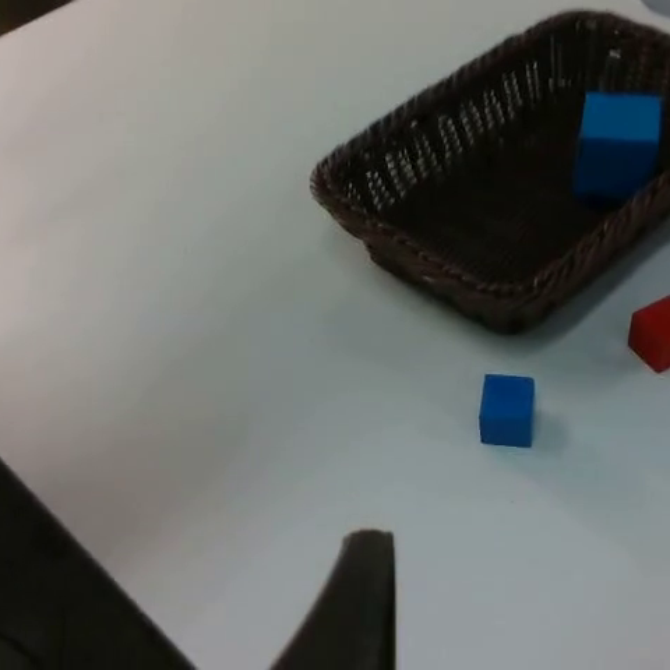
Prompt: Pushing the basket located at column 452, row 189 from its right side in the image, would it travel toward the middle or the edge of the photo?
Response: the middle

Prompt: To stop the small blue block located at column 508, row 397 from being pushed sideways into the red block located at column 666, row 328, which side of the small blue block located at column 508, row 397 should a stopper go on, left or right, as the camera sees it?
Response: right

